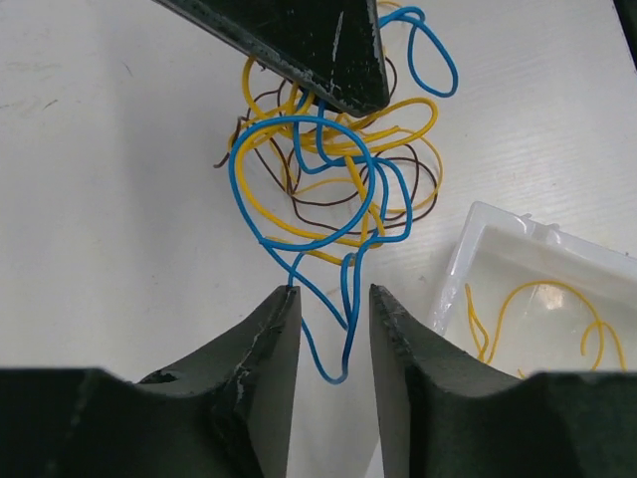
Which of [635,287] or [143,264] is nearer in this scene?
[635,287]

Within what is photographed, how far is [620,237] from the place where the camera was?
0.270m

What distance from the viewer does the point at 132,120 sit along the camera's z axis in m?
0.340

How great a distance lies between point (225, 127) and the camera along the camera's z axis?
12.88 inches

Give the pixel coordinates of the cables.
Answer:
[339,174]

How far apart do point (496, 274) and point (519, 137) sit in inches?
3.77

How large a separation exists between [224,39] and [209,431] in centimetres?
9.6

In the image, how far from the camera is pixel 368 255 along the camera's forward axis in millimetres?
302

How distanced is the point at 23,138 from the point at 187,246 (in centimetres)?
16.5

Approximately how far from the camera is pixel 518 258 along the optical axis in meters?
0.263

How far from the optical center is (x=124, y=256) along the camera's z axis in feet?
1.090

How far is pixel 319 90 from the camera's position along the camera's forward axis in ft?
0.397

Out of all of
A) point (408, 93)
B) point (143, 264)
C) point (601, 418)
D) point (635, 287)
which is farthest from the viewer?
point (143, 264)

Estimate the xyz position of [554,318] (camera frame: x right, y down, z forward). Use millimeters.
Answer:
(154, 52, 269)

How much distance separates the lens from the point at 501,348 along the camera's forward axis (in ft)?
0.896

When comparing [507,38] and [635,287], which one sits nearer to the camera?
[635,287]

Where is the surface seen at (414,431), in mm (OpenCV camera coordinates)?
(12, 25, 54)

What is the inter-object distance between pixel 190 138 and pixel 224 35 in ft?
0.777
